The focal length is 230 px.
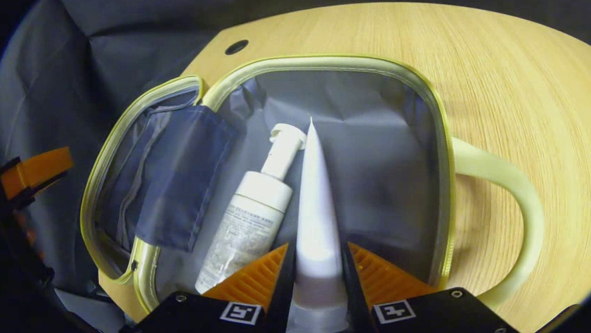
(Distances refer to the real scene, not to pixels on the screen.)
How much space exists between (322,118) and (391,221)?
0.127 meters

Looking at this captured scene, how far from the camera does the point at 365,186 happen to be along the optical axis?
182 millimetres

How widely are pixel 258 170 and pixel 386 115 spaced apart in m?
0.136

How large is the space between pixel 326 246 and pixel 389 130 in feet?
0.416

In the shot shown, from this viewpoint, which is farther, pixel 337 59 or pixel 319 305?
pixel 337 59

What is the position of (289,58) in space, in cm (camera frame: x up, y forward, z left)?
(11.1, 18.5, 0.7)

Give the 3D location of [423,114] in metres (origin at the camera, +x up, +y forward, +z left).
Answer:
(0.045, 0.150, -0.099)

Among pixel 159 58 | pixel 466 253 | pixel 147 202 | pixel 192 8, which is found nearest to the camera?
pixel 466 253

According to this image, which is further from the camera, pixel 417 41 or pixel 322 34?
pixel 322 34

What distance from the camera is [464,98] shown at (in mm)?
178

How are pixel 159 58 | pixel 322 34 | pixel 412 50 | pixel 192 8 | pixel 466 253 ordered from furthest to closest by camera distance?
pixel 159 58 > pixel 192 8 > pixel 322 34 > pixel 412 50 > pixel 466 253

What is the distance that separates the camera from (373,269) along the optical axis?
0.108 m

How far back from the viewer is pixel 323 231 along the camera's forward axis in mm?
144

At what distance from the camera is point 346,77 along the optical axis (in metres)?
0.174

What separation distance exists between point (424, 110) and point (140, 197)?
0.325m

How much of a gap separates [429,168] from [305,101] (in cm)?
13.6

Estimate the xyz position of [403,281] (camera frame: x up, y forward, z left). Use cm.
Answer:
(-6.7, 9.0, -5.2)

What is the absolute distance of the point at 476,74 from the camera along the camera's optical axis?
0.592 ft

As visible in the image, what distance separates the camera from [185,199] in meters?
0.187

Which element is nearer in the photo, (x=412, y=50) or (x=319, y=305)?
(x=319, y=305)

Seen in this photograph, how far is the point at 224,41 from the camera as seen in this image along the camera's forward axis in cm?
40.8

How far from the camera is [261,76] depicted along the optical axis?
0.679 feet

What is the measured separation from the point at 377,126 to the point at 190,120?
6.95 inches
